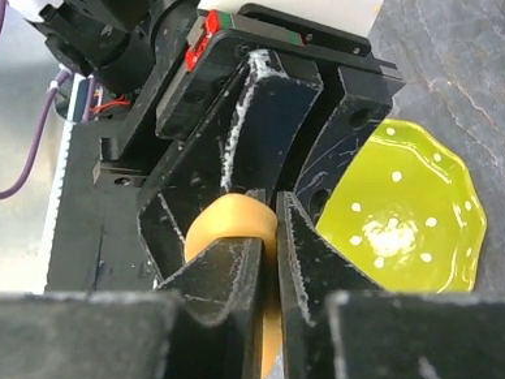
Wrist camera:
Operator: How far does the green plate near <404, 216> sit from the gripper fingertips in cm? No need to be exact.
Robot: 28 centimetres
